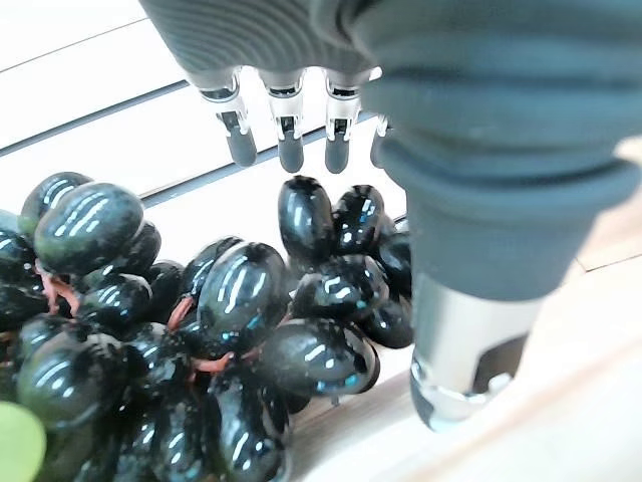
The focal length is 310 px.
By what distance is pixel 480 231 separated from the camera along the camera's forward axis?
51 millimetres

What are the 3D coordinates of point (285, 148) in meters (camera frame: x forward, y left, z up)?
(0.156, 0.021, 0.055)

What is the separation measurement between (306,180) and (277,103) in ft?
0.122

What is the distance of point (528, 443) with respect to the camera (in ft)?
0.483

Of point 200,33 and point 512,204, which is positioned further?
point 200,33

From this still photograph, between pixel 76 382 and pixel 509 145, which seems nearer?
pixel 509 145

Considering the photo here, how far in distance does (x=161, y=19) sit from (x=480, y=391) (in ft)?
0.350

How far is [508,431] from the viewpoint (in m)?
0.149

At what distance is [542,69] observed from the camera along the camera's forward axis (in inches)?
1.50

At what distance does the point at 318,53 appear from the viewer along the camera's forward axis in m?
0.068

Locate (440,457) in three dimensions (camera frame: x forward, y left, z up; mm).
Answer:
(147, -53, -92)

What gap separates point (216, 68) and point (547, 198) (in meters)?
0.080

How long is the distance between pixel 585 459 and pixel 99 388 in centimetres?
19.9

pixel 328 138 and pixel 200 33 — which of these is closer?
pixel 200 33

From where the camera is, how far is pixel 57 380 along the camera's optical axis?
90 mm

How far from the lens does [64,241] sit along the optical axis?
109 mm

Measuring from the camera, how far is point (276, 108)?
0.140 meters

